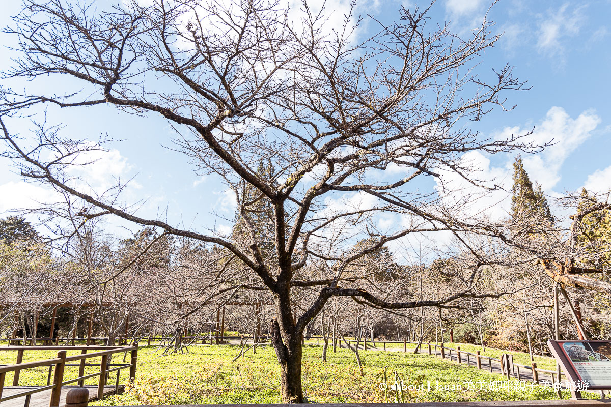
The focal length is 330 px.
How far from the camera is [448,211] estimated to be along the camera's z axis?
5.45 metres

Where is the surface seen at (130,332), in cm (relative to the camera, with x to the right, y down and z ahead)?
(-388, 287, 738)

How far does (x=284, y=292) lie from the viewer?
6395 mm

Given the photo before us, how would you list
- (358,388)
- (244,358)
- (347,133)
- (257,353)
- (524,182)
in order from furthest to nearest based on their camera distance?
(524,182) > (257,353) > (244,358) > (358,388) > (347,133)

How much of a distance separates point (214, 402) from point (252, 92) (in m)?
6.96

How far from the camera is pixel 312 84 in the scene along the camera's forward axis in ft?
16.4

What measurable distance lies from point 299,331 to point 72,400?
4.00 metres

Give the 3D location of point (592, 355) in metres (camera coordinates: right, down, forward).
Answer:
(3.11, 1.64, 3.60)

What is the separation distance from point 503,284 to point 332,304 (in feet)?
22.3

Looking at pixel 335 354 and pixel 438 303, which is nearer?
pixel 438 303

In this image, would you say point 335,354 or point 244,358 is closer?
point 244,358

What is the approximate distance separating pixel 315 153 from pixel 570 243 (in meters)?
4.78

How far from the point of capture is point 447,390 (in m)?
9.52

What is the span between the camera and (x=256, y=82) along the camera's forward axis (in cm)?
513

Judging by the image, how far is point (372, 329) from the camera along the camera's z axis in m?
23.8

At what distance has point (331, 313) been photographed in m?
15.4

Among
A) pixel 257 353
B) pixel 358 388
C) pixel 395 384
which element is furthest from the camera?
pixel 257 353

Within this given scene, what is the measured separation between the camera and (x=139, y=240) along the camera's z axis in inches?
232

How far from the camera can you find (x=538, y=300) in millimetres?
10375

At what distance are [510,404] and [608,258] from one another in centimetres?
573

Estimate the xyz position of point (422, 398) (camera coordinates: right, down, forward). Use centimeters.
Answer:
(287, 476, 815)

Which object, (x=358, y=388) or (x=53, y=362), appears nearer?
(x=53, y=362)

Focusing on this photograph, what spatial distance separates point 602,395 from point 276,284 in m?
4.70
